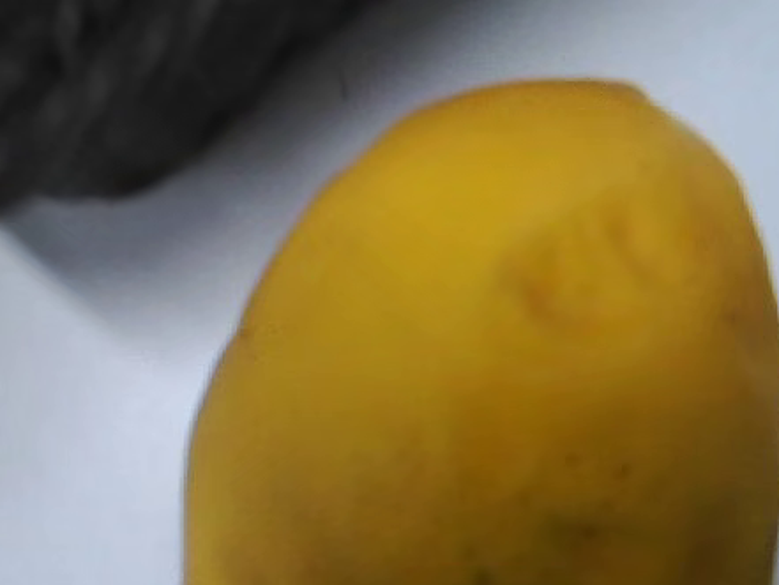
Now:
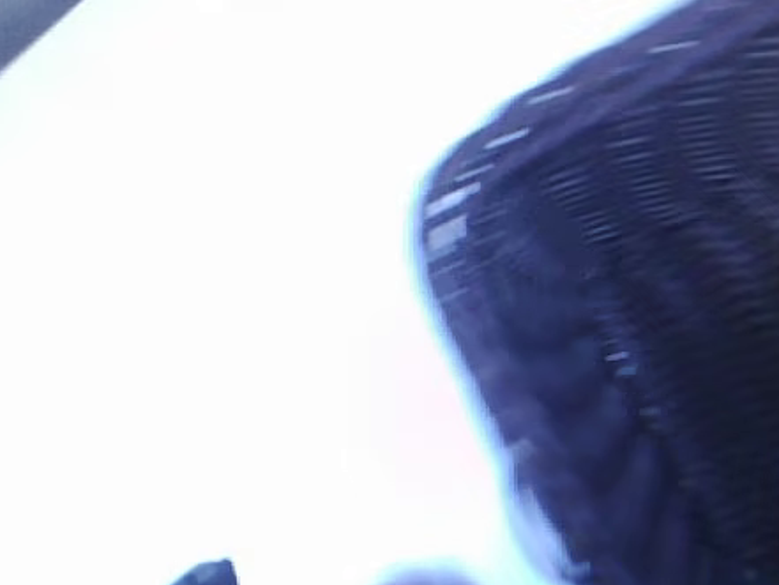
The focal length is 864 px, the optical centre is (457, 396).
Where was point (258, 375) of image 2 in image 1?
out of view
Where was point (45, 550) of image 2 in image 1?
out of view
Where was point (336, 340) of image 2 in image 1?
out of view
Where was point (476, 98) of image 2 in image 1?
out of view
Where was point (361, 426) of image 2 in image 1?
out of view
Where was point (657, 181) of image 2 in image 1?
out of view
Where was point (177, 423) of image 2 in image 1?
out of view
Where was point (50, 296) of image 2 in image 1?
out of view
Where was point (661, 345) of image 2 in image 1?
out of view
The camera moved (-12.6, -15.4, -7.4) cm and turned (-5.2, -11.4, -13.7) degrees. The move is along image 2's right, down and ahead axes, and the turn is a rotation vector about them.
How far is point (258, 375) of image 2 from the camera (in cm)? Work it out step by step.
Match in image 1: out of view, so can't triangulate
Estimated depth ≈ 32.7 cm
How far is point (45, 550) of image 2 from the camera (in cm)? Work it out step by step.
Match in image 1: out of view, so can't triangulate
Estimated depth ≈ 34.6 cm
